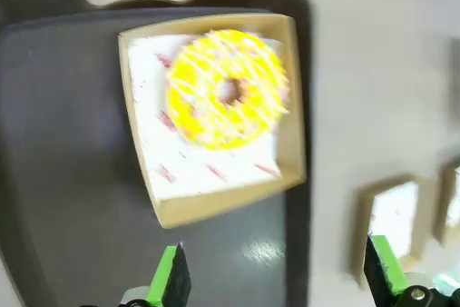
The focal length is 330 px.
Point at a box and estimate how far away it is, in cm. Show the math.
Pixel: (175, 212)
Endpoints: (202, 17), (234, 208)
Apparent span = sqrt((234 - 202)^2 + (208 - 17)^2) = 194 px
True span: about 15.1 cm
Depth = focal length * true span / apparent span = 330 * 15.1 / 194 = 25.7 cm
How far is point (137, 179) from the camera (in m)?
0.253
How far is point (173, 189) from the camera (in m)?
0.259
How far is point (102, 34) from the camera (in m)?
0.216
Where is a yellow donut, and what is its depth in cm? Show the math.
Pixel: (228, 90)
Endpoints: (227, 30), (227, 149)
Apparent span = 149 - 30 = 119 px
True span: about 9.0 cm
Depth = focal length * true span / apparent span = 330 * 9.0 / 119 = 25.0 cm
